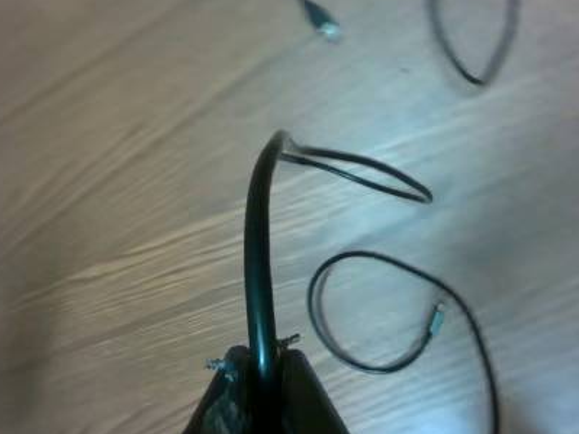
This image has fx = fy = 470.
<question>Am I right that the surface at (393, 19) is closer to the camera than the surface at (58, 362), or not?
(1) Yes (2) No</question>
<answer>1</answer>
<question>Who's closer to the camera, the surface at (505, 334) or the surface at (97, 21)?
(1) the surface at (505, 334) (2) the surface at (97, 21)</question>
<answer>1</answer>
<question>Not the pixel distance, the real one: how far is the surface at (393, 19) from the surface at (97, 21)?
(1) 12.5 inches (2) 8.3 inches (3) 3.6 inches (4) 5.5 inches</question>
<answer>1</answer>
<question>What is the depth value of the surface at (187, 167)?
(1) 18.9 inches (2) 11.4 inches</question>
<answer>1</answer>
<question>how far away is the surface at (80, 66) from the camera in this shot
(1) 38.6 inches (2) 20.1 inches</question>
<answer>2</answer>
<question>What's the distance to the surface at (212, 186) from the camera position?
(1) 18.6 inches (2) 68.7 inches (3) 131.9 inches (4) 35.8 inches</question>
<answer>1</answer>
<question>I'd like to know the distance between the surface at (187, 167) and the surface at (505, 334).
(1) 13.1 inches (2) 22.4 inches (3) 7.6 inches</question>
<answer>1</answer>
